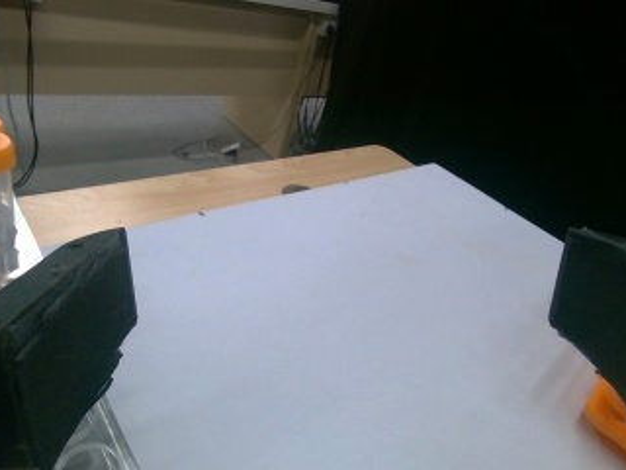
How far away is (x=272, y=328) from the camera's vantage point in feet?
1.01

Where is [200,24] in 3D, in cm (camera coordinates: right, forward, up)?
(-39.5, 145.8, 73.6)

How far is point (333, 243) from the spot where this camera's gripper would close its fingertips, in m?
0.30

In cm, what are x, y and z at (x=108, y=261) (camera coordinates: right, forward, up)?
(-3.9, 7.8, -0.5)

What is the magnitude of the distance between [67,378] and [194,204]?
38.6 cm

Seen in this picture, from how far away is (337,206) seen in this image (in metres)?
0.47

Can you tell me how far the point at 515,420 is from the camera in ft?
0.98

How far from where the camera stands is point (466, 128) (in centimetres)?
128.6

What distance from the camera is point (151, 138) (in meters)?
1.92

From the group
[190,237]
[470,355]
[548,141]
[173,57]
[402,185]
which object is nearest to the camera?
[470,355]

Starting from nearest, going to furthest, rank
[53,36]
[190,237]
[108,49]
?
[190,237], [53,36], [108,49]

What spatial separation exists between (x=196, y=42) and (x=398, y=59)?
2.326 feet

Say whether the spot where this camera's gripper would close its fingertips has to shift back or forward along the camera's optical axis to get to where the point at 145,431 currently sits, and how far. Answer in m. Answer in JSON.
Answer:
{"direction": "forward", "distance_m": 0.109}

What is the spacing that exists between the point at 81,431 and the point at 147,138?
1.96 m

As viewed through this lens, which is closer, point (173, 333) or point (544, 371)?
point (173, 333)

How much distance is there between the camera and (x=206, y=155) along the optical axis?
1.91 metres

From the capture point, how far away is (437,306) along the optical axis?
377mm

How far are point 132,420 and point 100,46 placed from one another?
140.5 centimetres

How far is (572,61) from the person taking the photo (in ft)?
3.39

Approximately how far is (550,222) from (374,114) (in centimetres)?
67.2

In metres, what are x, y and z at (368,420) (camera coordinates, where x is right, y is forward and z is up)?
(0.035, 0.267, -0.116)

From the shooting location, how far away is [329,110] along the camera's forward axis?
152.1 cm

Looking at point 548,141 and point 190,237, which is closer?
point 190,237

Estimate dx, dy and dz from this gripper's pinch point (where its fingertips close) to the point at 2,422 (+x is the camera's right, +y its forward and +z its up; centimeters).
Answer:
(-4.8, -5.8, -1.9)

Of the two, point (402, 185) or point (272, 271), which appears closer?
point (272, 271)

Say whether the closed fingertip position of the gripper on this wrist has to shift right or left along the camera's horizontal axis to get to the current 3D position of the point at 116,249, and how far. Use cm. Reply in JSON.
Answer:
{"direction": "left", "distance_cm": 4.4}

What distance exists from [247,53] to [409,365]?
5.195 ft
